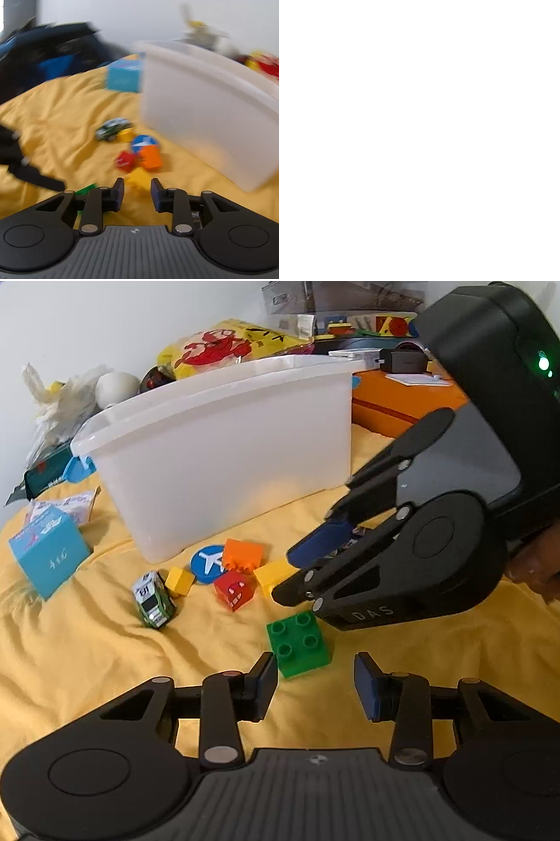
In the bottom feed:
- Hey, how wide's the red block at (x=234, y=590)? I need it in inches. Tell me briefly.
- Around 1.1 inches, I'd say.
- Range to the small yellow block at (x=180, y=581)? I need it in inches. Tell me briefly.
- Roughly 9.5 inches from the viewpoint.
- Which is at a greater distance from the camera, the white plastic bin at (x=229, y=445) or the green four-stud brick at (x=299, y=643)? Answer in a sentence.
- The white plastic bin is deeper.
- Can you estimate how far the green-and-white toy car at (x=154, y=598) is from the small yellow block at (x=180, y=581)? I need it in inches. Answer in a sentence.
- It's about 1.1 inches.
